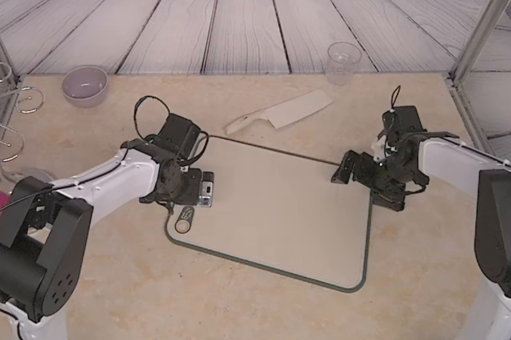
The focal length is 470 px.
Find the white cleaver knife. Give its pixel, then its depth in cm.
(279, 116), 115.1 cm
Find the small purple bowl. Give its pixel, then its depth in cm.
(84, 86), 117.9 cm
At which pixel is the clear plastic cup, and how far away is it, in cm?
(343, 56), 122.1 cm
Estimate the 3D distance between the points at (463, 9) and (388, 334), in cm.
75.7
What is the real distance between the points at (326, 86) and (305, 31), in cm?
15.7
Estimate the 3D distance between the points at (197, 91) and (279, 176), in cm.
32.6
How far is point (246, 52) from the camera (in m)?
1.221
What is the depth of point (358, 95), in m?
1.201
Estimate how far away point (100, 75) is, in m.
1.154
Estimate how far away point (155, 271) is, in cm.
90.3
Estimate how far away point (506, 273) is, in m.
0.514
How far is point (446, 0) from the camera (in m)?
1.106
